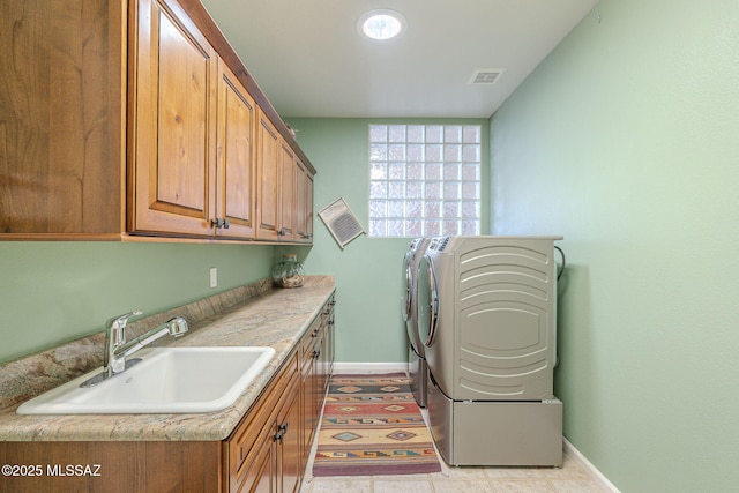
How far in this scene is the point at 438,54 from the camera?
7.57 feet

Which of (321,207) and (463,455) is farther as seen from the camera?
(321,207)

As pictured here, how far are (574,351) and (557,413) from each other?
37 cm

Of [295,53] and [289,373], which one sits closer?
[289,373]

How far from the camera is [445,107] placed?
3.23 metres

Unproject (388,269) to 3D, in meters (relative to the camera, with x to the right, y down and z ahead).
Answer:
(0.20, 0.24, 3.55)

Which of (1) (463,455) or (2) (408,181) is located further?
(2) (408,181)

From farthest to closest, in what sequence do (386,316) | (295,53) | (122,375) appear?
(386,316) → (295,53) → (122,375)

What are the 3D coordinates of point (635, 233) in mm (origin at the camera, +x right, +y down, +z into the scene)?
(1238, -59, 1602)

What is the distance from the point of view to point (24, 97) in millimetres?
822

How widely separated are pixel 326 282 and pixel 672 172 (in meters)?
2.75

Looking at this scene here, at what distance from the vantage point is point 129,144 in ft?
2.76

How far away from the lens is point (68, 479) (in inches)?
31.0

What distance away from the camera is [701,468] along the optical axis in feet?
4.20

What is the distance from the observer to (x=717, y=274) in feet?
4.04

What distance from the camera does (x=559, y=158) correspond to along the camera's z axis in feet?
7.41

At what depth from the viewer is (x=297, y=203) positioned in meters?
2.78

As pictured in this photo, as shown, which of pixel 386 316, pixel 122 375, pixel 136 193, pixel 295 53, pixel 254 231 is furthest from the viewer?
pixel 386 316

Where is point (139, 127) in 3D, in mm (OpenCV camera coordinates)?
(-574, -296, 858)

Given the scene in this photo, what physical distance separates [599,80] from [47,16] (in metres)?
2.29

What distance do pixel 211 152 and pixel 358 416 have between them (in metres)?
2.19

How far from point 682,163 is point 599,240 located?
22.4 inches

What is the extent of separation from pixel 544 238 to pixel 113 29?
2.05m
